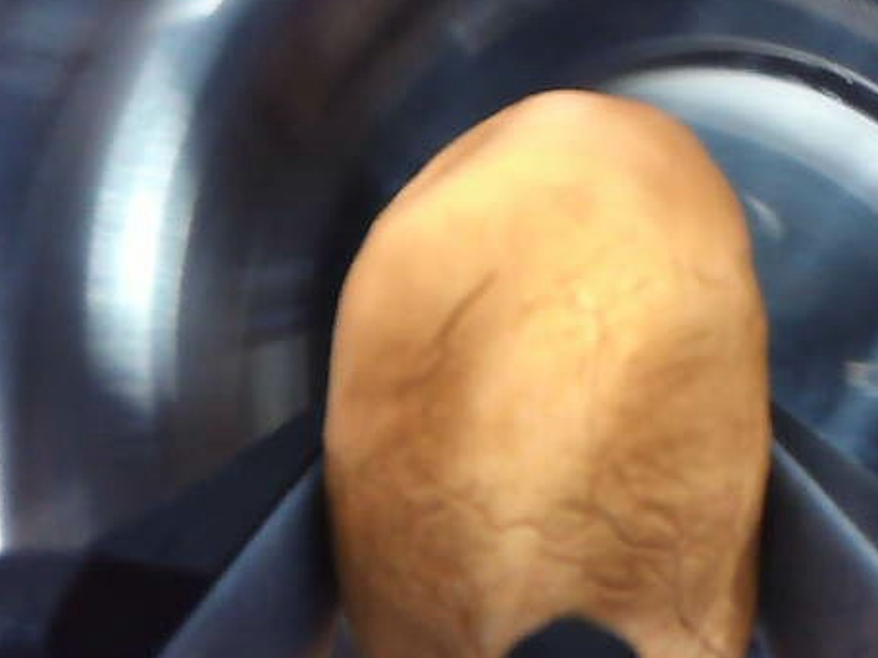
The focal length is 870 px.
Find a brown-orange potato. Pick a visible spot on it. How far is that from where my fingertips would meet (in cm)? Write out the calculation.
Where the fingertips would meet: pixel (559, 397), depth ≈ 13.4 cm
Brown-orange potato: pixel (545, 408), depth ≈ 8.4 cm
Forward = object depth - fingertip depth = 8.4 - 13.4 = -5.0 cm
Right of the fingertips ≈ -0.1 cm
Down from the fingertips ≈ -0.9 cm
Total distance = sqrt(forward^2 + right^2 + down^2) = sqrt((-5.0)^2 + (-0.1)^2 + (-0.9)^2) = 5.1 cm
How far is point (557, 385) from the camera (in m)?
0.084
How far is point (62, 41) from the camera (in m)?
0.125
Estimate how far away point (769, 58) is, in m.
0.204
